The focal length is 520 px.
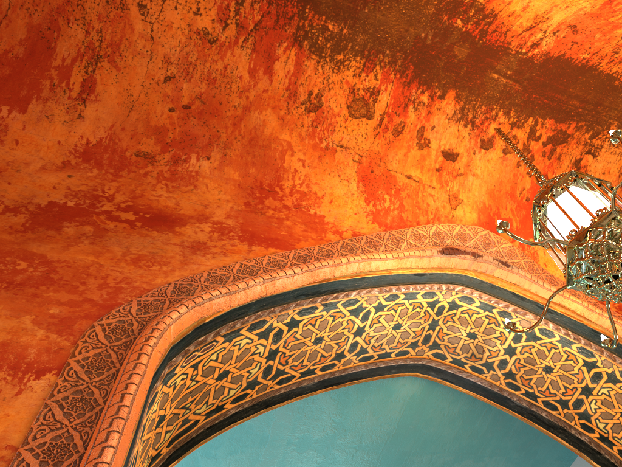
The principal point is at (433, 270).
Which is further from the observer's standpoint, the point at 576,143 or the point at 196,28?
the point at 576,143

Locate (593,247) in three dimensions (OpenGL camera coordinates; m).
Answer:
(0.76, 0.11, -2.48)

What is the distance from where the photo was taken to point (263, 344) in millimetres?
3115

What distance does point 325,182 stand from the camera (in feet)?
12.2

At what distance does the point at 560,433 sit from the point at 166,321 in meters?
3.31

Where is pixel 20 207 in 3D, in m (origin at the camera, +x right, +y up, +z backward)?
(-2.13, 0.33, -2.65)

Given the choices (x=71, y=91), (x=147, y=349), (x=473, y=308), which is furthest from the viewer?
(x=473, y=308)

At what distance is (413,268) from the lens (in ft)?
12.0

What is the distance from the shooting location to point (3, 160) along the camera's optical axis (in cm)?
288

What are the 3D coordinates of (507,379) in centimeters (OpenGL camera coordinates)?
(62, -92, -437)

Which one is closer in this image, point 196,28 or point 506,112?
point 196,28

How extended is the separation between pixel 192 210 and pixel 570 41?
283 cm

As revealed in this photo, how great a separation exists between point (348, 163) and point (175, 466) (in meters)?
3.06

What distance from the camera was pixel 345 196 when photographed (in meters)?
3.76

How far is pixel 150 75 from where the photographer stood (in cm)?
340

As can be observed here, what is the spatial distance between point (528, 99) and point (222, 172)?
2.39 m

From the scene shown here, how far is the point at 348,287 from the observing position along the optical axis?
3.38 metres

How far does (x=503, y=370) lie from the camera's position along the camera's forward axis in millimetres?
4338

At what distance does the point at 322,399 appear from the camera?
4.47m

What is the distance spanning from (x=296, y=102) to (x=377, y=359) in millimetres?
2027

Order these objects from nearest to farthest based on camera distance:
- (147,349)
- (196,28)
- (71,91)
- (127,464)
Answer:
(127,464), (147,349), (71,91), (196,28)

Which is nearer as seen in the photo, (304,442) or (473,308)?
(473,308)

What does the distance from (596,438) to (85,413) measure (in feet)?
11.9
